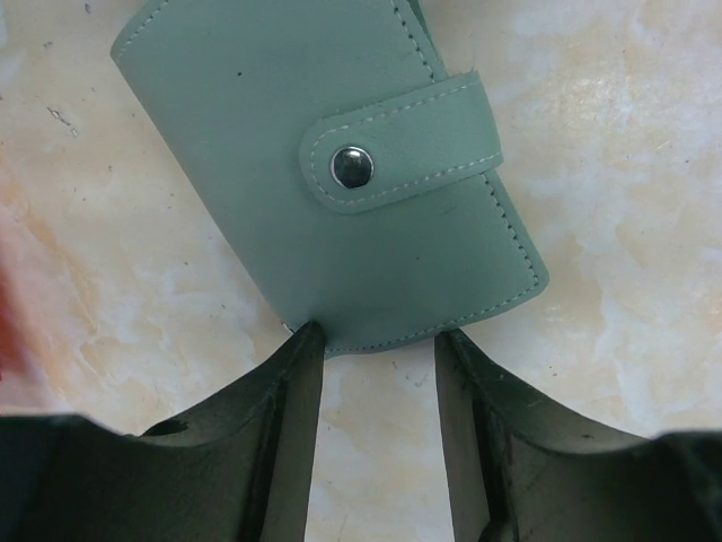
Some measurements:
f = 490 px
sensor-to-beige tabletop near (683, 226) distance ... 12.4 cm
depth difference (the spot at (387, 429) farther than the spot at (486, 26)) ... 5.2 cm
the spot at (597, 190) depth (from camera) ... 12.6 cm
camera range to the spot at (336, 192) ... 11.6 cm
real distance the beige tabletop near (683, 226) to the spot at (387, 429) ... 11.0 cm
